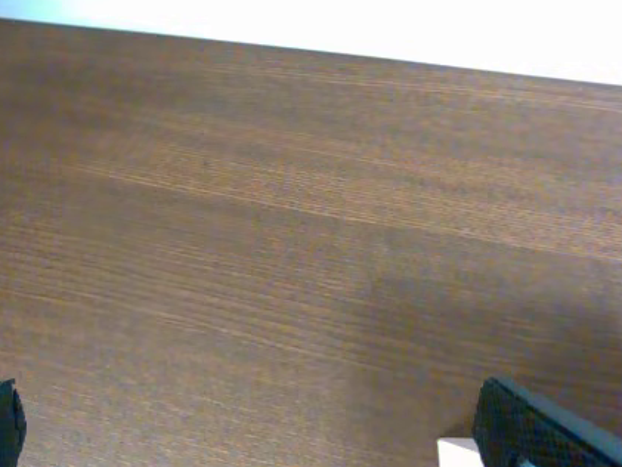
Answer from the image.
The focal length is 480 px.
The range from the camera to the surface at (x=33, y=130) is 39.6 centimeters.
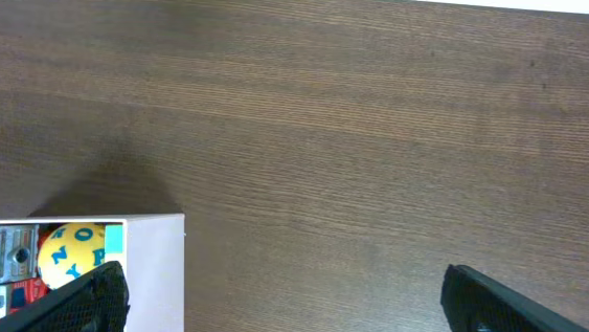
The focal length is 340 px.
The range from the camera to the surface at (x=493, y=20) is 34.4 centimeters.
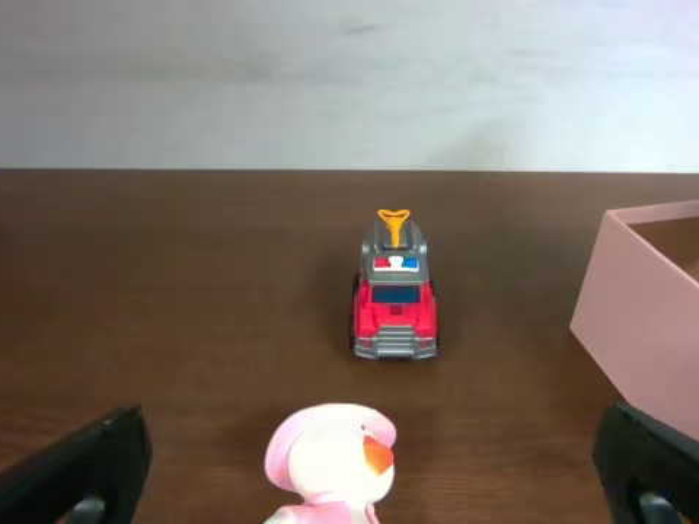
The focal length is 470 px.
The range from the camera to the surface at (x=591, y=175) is 59.5 centimeters.
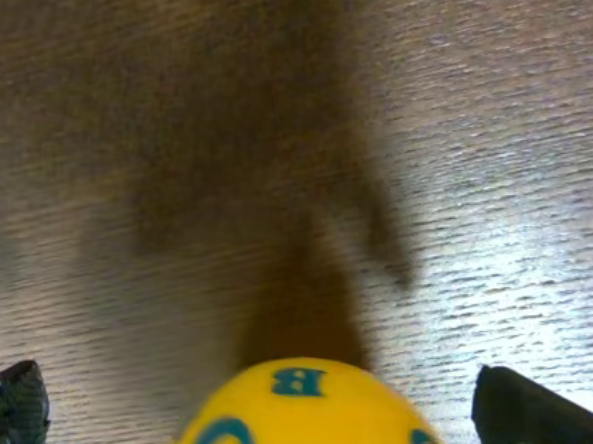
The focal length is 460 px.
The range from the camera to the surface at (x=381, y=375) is 12.6 centimeters.
